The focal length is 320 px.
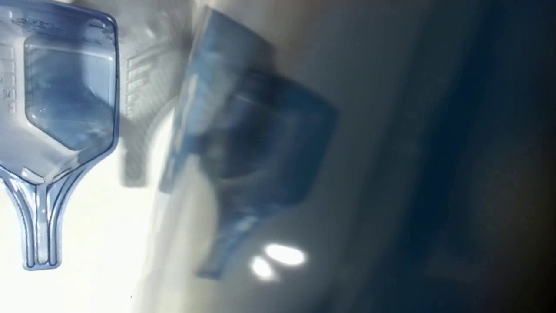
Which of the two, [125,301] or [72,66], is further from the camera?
[125,301]

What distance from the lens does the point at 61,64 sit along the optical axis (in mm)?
197

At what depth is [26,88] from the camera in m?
0.195

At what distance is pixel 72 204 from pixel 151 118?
0.080 metres

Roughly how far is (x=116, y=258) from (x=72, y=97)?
0.388 ft

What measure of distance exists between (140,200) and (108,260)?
0.050 m

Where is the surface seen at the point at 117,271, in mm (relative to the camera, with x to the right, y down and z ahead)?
(-122, 84, 239)

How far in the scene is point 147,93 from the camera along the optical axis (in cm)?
22.0

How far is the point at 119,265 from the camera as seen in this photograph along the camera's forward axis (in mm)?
239

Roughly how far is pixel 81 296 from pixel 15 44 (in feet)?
0.572

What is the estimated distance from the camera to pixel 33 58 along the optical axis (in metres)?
0.192

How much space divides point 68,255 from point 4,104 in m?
0.108

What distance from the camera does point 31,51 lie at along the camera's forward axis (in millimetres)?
190

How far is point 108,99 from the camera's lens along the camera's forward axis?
210 mm

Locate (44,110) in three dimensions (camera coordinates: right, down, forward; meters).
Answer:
(-0.147, -0.030, 0.200)

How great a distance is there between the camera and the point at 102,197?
225 millimetres

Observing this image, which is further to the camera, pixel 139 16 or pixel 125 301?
pixel 125 301

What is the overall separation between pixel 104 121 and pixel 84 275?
4.52 inches

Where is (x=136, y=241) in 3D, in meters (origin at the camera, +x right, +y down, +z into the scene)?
(-0.108, 0.062, 0.238)

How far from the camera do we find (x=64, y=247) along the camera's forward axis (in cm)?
22.3
